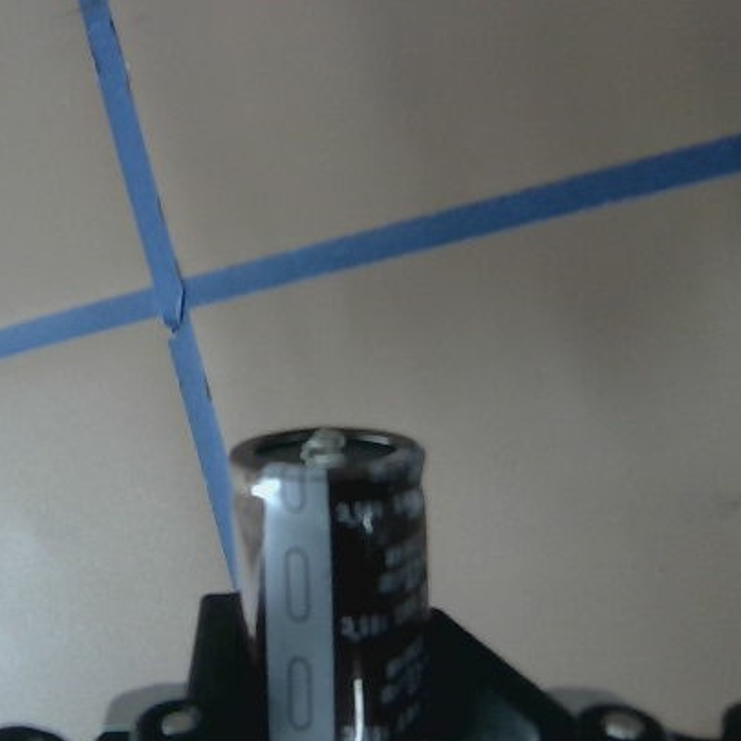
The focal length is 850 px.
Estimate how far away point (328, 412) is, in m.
0.27
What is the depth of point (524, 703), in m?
0.11
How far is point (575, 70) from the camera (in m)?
0.23
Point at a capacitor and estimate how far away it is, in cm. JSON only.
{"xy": [326, 498], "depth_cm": 11.6}
